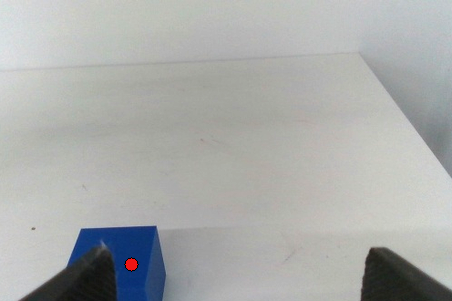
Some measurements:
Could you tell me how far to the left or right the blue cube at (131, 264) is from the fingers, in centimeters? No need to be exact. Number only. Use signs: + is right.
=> -6
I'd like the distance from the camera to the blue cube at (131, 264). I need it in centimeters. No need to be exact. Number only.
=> 25
